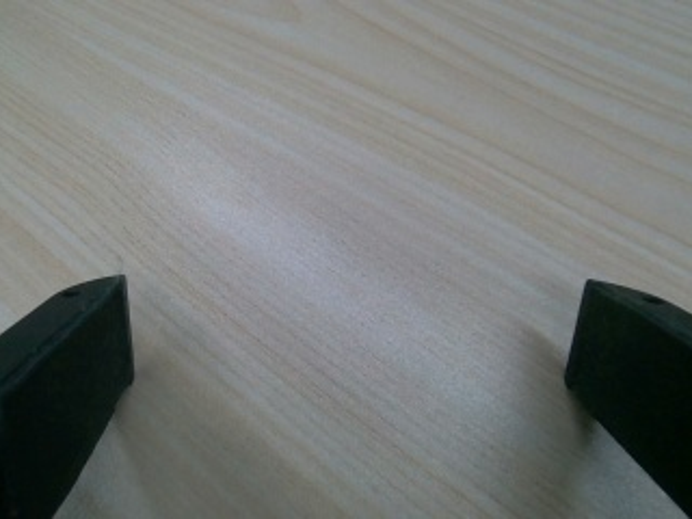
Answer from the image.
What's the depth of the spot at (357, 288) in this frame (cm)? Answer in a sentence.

From where the picture was taken, the spot at (357, 288) is about 10.8 centimetres away.

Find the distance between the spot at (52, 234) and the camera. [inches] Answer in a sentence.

The spot at (52, 234) lies at roughly 4.3 inches from the camera.

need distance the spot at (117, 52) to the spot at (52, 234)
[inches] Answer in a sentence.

The vector from the spot at (117, 52) to the spot at (52, 234) has a length of 2.6 inches.

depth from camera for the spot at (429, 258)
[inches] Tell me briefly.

The spot at (429, 258) sits 4.5 inches from the camera.

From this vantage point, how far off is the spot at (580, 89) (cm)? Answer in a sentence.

Seen from the camera, the spot at (580, 89) lies at a depth of 14.3 centimetres.

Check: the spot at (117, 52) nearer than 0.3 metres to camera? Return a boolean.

true

